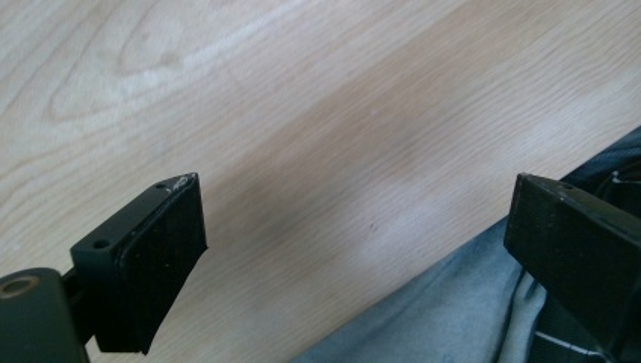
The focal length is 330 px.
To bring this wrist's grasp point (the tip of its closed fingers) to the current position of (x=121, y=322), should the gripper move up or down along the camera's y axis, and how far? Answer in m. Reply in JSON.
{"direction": "down", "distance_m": 0.020}

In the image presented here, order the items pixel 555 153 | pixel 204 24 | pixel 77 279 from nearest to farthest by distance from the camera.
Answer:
pixel 77 279, pixel 204 24, pixel 555 153

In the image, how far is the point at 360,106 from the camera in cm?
12.1

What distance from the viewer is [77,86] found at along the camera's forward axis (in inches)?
4.31

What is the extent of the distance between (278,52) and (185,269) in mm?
77

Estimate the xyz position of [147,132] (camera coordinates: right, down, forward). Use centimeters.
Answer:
(-6.1, -1.7, 11.5)

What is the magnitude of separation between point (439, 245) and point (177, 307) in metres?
0.108

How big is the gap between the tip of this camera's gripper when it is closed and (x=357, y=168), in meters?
0.017

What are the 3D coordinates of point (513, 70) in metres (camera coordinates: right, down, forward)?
(0.073, -0.042, 0.124)

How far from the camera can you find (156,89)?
0.112 metres

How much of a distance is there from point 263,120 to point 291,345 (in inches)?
3.66

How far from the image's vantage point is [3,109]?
0.357 feet

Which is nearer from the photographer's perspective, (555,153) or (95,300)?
(95,300)

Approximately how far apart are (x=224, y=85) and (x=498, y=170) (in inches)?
4.32

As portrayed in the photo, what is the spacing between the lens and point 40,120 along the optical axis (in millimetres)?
110

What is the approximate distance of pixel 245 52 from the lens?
113 millimetres

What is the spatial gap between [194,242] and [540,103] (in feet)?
0.441

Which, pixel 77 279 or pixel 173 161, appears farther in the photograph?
pixel 173 161

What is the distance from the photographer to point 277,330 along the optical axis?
135 mm

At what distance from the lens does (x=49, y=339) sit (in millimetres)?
47

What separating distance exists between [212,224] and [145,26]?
2.81 inches

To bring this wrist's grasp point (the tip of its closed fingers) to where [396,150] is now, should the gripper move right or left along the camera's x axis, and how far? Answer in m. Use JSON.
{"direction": "right", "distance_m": 0.019}

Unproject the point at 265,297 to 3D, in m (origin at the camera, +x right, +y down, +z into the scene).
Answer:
(-0.022, 0.046, 0.132)

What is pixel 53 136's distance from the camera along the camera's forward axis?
0.112 metres

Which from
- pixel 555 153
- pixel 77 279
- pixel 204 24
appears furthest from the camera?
pixel 555 153

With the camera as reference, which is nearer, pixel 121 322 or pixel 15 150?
pixel 121 322

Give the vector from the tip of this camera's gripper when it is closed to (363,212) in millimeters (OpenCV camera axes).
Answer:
(7, 5, 15)
